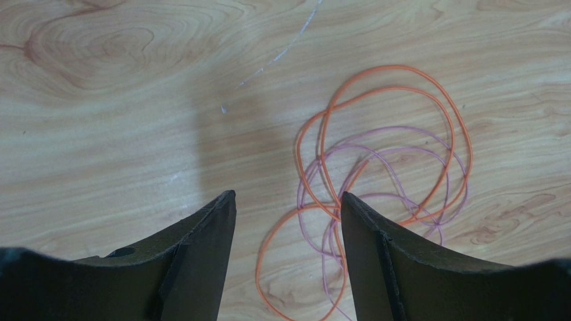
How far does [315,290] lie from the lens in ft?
0.71

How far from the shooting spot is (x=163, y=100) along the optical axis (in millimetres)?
165

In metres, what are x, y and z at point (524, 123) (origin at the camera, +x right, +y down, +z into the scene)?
(0.178, -0.030, 0.216)

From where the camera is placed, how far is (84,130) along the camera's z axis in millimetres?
160

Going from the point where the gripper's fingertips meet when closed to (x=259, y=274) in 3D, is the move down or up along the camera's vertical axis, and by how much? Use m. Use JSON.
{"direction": "down", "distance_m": 0.060}

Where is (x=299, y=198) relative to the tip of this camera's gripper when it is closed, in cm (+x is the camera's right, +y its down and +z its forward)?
(0.8, 0.5, 4.7)

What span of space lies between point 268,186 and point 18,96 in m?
0.14

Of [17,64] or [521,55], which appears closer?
[17,64]

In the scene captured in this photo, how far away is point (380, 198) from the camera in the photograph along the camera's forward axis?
20.8 cm

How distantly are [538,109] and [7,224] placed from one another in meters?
0.36

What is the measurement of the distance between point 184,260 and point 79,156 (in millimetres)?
130

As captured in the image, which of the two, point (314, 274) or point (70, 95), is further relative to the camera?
point (314, 274)

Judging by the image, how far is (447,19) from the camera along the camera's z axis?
7.28 inches

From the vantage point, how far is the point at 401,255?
0.07 m

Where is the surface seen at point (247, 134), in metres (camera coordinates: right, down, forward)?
(-0.026, -0.017, 0.179)

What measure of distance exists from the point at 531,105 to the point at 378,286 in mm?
216

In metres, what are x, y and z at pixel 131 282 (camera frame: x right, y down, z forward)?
(-0.028, 0.021, 0.051)

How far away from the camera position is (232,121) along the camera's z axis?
0.17 m

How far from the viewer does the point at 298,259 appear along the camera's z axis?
20.7cm

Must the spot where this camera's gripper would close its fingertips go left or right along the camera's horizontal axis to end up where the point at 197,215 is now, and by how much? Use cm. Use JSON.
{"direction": "left", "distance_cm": 3.3}

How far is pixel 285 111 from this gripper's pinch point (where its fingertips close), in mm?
60

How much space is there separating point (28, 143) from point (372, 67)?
20.3 cm

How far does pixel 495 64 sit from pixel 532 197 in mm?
118

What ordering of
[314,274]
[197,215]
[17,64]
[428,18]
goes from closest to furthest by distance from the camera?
[197,215] < [17,64] < [428,18] < [314,274]

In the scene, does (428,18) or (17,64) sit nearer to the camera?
(17,64)

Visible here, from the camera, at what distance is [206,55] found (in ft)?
0.54

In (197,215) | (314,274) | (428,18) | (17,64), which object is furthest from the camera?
(314,274)
